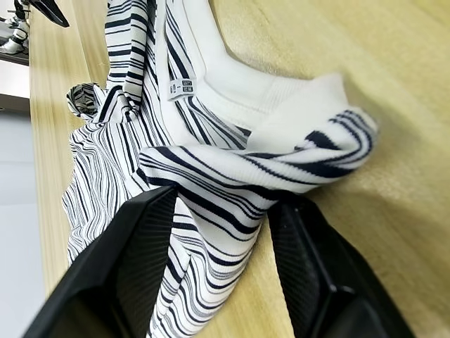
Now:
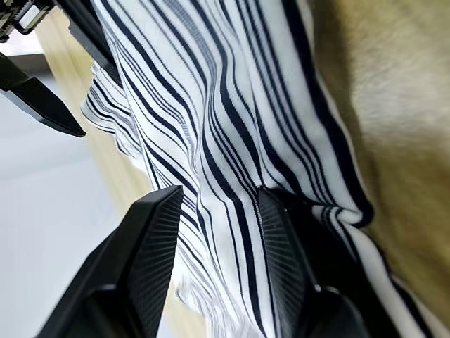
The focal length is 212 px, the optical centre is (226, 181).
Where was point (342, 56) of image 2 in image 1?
moved
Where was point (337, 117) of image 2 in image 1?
moved
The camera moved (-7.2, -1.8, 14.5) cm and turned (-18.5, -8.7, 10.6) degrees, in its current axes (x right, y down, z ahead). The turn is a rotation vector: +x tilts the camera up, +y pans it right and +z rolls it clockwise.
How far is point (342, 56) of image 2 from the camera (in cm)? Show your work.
In image 1: it moved, so can't triangulate
Depth ≈ 5.7 cm
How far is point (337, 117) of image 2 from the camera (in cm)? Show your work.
In image 1: it moved, so can't triangulate
Depth ≈ 6.3 cm
